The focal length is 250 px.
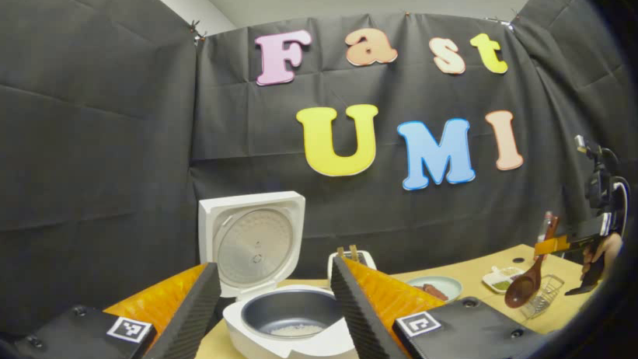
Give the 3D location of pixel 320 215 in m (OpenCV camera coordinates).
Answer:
(0.010, 0.170, 1.020)

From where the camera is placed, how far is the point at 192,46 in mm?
1112

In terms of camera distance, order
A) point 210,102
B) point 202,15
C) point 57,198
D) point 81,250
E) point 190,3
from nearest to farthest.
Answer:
point 57,198
point 81,250
point 210,102
point 190,3
point 202,15

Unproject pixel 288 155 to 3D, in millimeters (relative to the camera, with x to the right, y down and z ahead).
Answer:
(-128, -113, 1038)

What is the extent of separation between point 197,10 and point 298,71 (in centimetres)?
187.1

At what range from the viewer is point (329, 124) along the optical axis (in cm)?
102.3

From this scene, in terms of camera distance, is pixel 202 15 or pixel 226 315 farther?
pixel 202 15

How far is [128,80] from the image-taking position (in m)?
0.672

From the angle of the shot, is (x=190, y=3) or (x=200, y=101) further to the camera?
(x=190, y=3)

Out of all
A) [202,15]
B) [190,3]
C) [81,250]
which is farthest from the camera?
[202,15]

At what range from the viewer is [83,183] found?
504 mm

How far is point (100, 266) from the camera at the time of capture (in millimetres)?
531

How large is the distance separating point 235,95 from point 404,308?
3.973ft

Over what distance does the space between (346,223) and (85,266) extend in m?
0.986

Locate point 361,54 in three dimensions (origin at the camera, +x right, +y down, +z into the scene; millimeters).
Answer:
(233, -663, 1035)

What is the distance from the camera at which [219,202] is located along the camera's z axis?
430 millimetres

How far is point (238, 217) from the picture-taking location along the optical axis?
1.510 ft

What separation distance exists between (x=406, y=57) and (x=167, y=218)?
54.61 inches

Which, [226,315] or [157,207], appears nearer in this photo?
[226,315]

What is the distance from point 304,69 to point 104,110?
0.889 m

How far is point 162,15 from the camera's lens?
0.807 meters

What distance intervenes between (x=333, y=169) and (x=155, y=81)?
0.899 metres

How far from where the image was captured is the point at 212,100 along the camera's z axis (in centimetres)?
110.3
